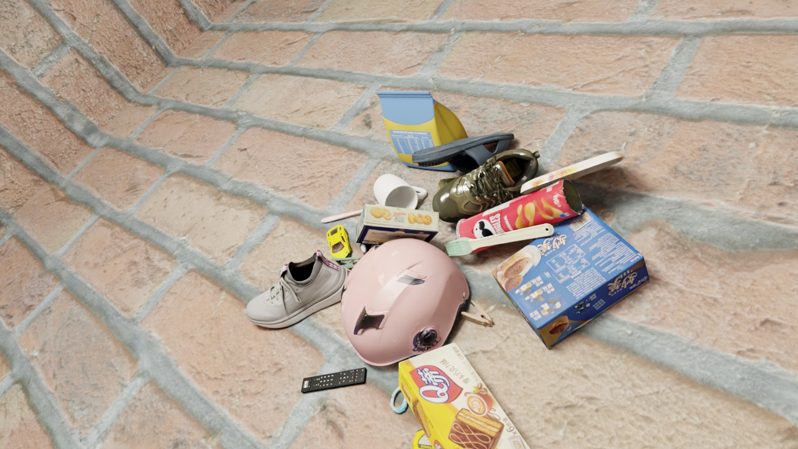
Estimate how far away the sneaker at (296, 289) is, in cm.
122.3
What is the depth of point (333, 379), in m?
1.086
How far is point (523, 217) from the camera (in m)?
1.010
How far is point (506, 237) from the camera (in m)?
1.034
